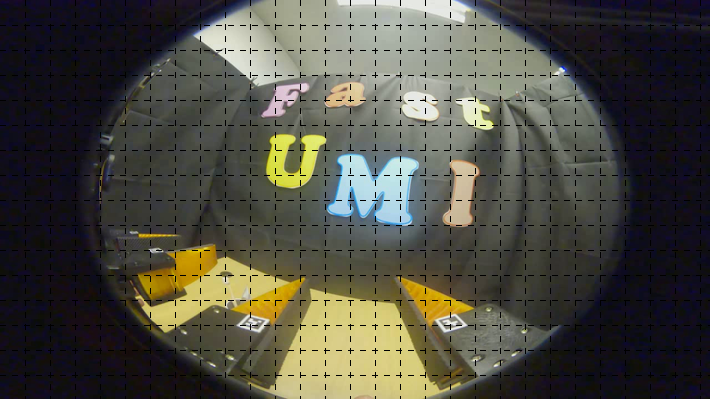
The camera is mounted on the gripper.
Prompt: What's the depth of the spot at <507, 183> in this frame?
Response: Around 53.6 cm.

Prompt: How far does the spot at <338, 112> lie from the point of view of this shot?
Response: Around 72.7 cm.

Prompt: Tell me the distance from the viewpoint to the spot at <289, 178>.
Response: Around 74.0 cm.

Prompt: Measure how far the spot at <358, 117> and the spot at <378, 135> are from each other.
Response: Around 14.1 cm.

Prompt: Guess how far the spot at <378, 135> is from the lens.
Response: Around 67.7 cm.

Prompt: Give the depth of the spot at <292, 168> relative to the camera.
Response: Around 74.3 cm.

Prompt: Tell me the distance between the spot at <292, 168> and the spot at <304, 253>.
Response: Around 42.1 cm.

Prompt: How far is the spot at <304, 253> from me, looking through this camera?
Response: Around 69.0 cm.

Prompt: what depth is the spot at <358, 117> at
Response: Around 70.3 cm.

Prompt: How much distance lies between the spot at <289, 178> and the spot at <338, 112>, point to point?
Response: Around 41.7 cm.

